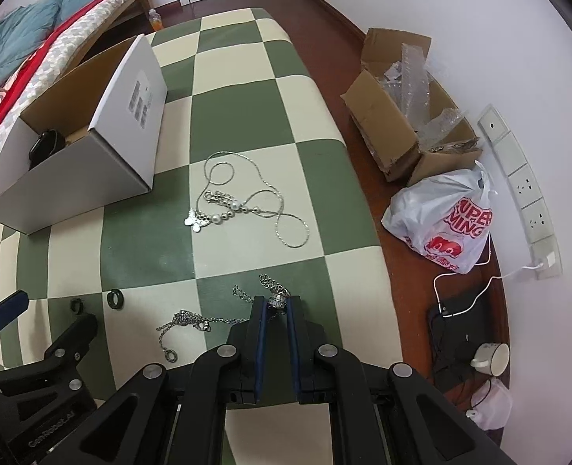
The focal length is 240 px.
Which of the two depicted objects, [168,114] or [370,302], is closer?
[370,302]

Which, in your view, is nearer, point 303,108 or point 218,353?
point 218,353

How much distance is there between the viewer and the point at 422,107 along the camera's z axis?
0.586m

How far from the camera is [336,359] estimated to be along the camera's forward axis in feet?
0.224

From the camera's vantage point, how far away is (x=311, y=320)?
12.7 cm

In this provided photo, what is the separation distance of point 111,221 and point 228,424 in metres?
0.160

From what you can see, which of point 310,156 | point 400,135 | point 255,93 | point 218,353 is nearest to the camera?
point 218,353

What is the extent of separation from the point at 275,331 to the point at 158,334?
0.072 meters

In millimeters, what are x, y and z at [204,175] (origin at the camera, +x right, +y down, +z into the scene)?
(-55, -39, 154)

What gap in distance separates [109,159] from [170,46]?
9.21 inches

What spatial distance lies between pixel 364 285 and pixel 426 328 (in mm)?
561

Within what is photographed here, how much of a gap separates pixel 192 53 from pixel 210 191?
7.78 inches

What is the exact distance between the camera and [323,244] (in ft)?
0.459

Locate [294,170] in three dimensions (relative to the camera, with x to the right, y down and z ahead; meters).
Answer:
(0.006, -0.041, 0.155)

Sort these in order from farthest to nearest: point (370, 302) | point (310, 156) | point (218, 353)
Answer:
point (310, 156), point (370, 302), point (218, 353)

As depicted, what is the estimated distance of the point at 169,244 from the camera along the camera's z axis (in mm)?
140

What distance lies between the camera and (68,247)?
13.8cm

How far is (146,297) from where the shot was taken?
5.08 inches

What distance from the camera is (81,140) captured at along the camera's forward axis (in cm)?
8.5

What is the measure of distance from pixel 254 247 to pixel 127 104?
0.408 feet

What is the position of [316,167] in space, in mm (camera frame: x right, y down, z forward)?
(21, -43, 156)

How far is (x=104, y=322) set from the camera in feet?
0.402

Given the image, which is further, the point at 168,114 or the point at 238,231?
the point at 168,114
